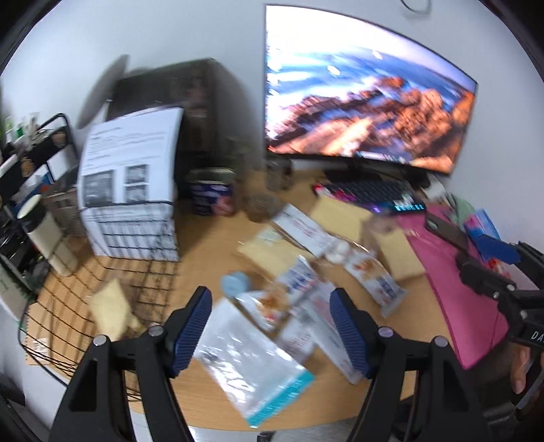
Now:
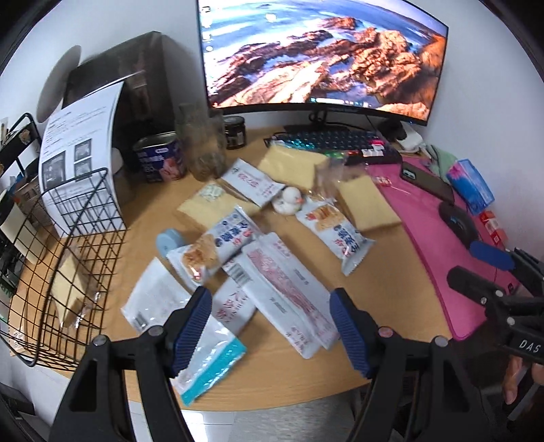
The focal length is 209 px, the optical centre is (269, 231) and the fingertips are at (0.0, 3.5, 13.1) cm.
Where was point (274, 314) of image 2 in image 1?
[331, 349]
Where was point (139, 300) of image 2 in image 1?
[210, 339]
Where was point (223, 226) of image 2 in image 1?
[291, 275]
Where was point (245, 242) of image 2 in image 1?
[310, 290]
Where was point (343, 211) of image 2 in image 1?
[382, 263]
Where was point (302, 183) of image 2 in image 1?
[350, 236]
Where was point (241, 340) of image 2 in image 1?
[309, 371]
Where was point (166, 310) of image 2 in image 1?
[241, 348]
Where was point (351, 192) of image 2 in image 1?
[388, 246]
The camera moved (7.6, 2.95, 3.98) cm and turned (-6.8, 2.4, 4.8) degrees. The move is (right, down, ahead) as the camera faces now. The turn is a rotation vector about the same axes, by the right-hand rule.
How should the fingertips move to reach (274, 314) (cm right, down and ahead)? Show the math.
In image 1: (331, 349)
Lens distortion: too large to triangulate
Estimated depth ~ 21.0 cm
Right of the camera ~ 0.6 cm
Down from the camera ~ 8.8 cm
Offset = (right, down, depth) - fingertips = (0.6, 8.8, 21.0) - (0.0, 3.5, 13.1) = (0.6, 5.3, 7.9) cm
Would the fingertips close on that exact spot? no
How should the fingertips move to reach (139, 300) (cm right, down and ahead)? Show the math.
In image 1: (210, 339)
Lens distortion: too large to triangulate
Estimated depth ~ 20.1 cm
Right of the camera ~ -15.2 cm
Down from the camera ~ 8.1 cm
Offset = (right, down, depth) - fingertips = (-15.2, 8.1, 20.1) - (0.0, 3.5, 13.1) = (-15.2, 4.6, 7.0) cm
Would the fingertips close on that exact spot? no
